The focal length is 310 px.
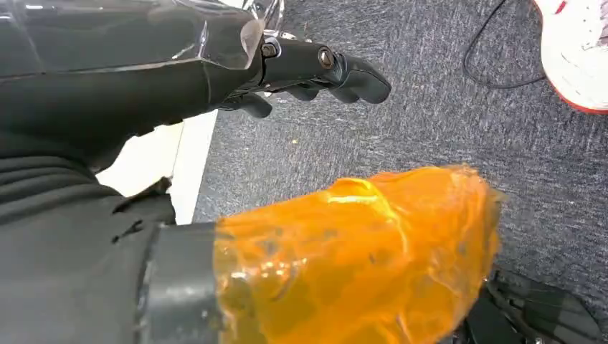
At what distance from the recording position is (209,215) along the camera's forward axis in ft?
4.00

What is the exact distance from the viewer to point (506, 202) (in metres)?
0.50

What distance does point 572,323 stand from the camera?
1.369 feet
